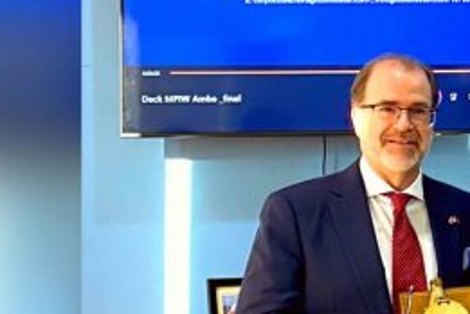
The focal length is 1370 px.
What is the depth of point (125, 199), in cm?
332.1
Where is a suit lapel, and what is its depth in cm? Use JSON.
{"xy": [361, 240], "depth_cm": 232.5}
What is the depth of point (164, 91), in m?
3.174
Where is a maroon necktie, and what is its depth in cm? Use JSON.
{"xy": [400, 286], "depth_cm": 233.3}
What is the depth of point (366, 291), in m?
2.300
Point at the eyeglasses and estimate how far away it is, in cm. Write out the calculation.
Location: (395, 112)
Edges: (359, 107), (433, 118)
Apparent size = sqrt((433 - 359)**2 + (118 - 107)**2) = 75 px
Physical size ~ 12.9 cm
Depth = focal length * physical size / apparent size = 1370 * 12.9 / 75 = 235.6 cm
